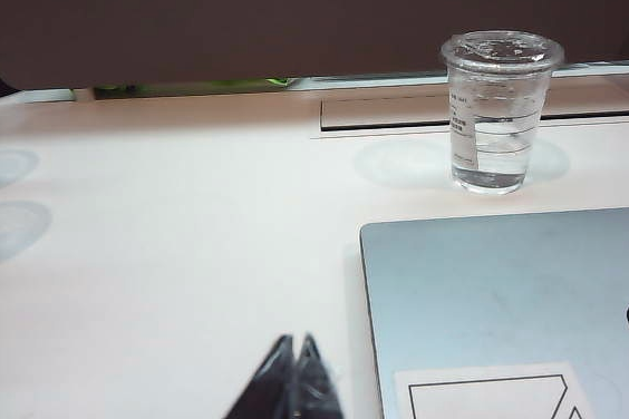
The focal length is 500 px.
tool tip to the coffee cup, distance please
A) 616 millimetres
B) 338 millimetres
B) 338 millimetres
